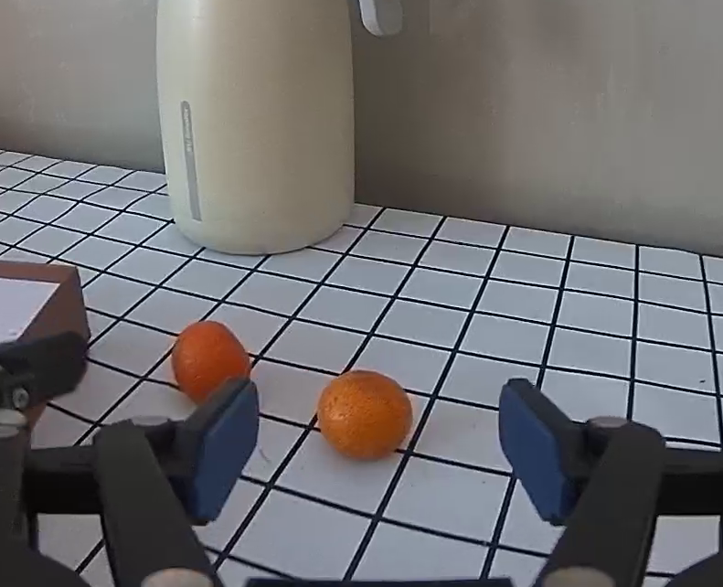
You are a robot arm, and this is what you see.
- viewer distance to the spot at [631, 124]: 45.5 centimetres
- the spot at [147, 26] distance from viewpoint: 56.6 centimetres
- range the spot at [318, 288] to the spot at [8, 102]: 49.9 centimetres
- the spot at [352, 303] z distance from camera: 40.6 centimetres
